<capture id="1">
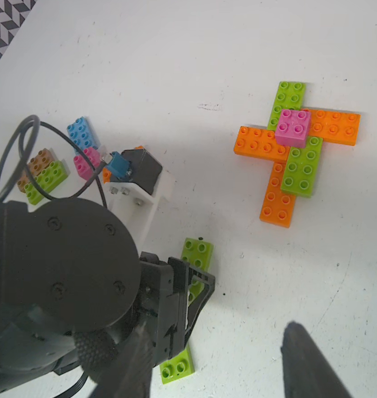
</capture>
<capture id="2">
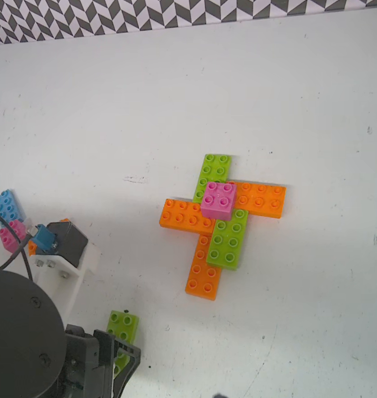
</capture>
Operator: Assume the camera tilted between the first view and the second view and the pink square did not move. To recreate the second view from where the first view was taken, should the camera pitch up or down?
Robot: up
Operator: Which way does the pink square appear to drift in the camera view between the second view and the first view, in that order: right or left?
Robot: right
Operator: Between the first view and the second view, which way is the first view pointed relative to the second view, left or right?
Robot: left
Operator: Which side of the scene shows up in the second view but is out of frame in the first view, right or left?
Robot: right
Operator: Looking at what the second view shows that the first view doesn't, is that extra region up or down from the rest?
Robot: up
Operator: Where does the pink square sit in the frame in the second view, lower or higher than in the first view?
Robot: lower
